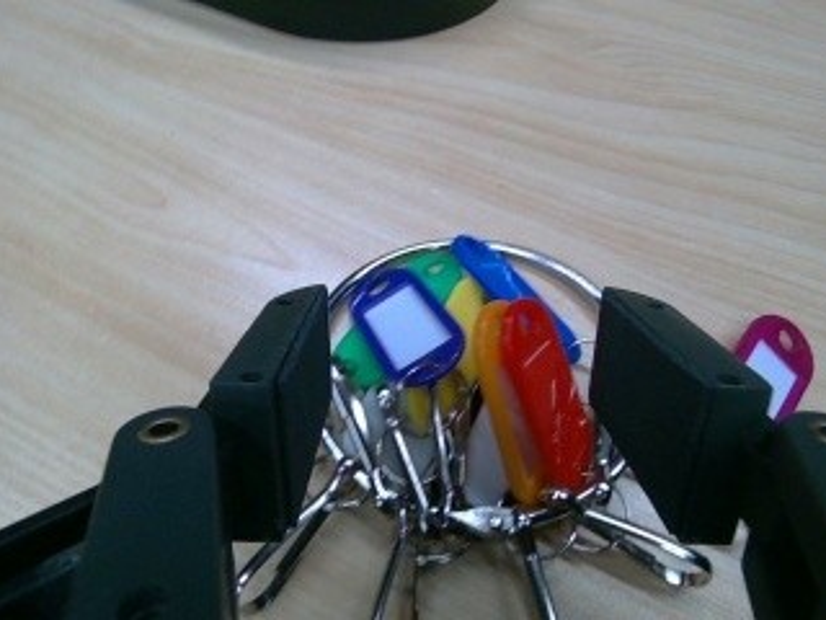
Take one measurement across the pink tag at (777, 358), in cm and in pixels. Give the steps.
Real size ≈ 2.3 cm
Edges: (756, 319), (799, 399)
Size in the image = √((799 - 756)² + (399 - 319)²) = 91 px
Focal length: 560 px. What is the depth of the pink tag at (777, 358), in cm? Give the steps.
Distance from the camera = focal length × real size / size in the image = 560 × 2.3 / 91 = 14.2 cm
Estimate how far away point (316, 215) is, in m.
0.177
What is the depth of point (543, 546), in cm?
12.5
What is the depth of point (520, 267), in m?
0.169
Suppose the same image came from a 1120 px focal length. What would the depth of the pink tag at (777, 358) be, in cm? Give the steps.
Distance from the camera = focal length × real size / size in the image = 1120 × 2.3 / 91 = 28.3 cm
